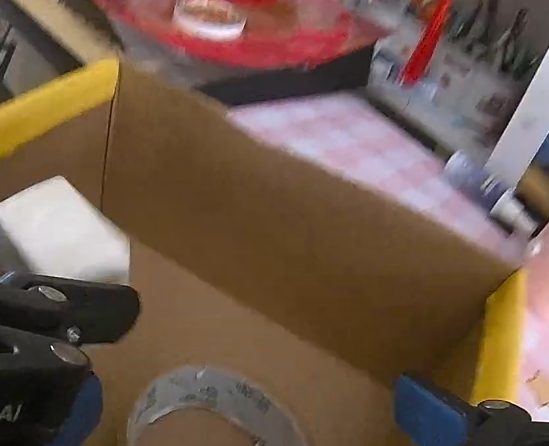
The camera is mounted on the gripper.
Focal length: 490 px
far object the point at 368,327 vs the point at 91,260:
The point at 368,327.
lens-to-point at 411,389 distance:
11.7 cm.
range to the point at 450,121:
64.0 cm.
